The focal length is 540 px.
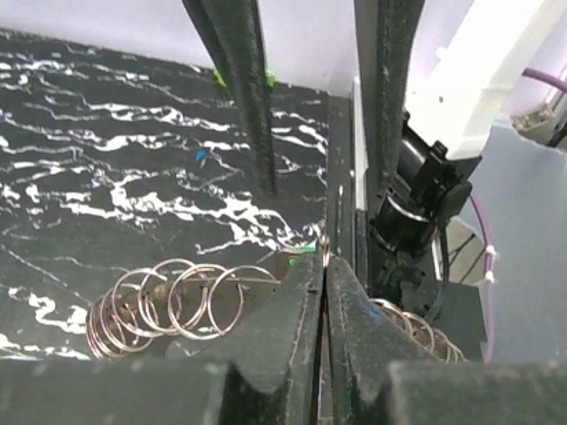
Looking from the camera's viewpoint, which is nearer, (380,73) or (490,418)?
(490,418)

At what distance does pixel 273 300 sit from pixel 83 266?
41.7cm

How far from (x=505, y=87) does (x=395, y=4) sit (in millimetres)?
318

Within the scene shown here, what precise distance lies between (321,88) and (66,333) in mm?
474

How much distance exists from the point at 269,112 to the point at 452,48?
319 millimetres

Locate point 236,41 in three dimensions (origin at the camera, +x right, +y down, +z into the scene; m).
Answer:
(-0.011, -0.041, 0.130)

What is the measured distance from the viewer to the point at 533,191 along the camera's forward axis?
666 millimetres

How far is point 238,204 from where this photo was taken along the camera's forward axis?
0.57m

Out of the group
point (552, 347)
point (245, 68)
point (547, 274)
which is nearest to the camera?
point (245, 68)

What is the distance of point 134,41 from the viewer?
725mm

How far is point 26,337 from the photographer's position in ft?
1.43

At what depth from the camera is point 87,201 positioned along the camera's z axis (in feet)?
1.76

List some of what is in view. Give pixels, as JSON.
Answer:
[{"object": "keyring", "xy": [178, 300]}]

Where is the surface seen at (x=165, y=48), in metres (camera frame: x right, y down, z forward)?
(-0.155, -0.217, 0.726)

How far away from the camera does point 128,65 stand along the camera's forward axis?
2.295ft

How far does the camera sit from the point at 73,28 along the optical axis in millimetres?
723

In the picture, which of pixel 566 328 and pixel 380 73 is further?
pixel 566 328

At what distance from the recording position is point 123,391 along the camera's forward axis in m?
0.03
